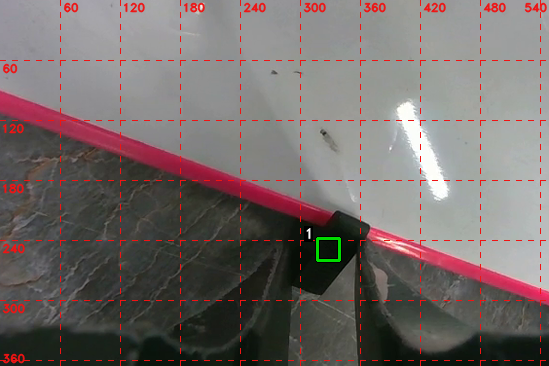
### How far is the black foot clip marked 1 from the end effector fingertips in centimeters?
0.9 cm

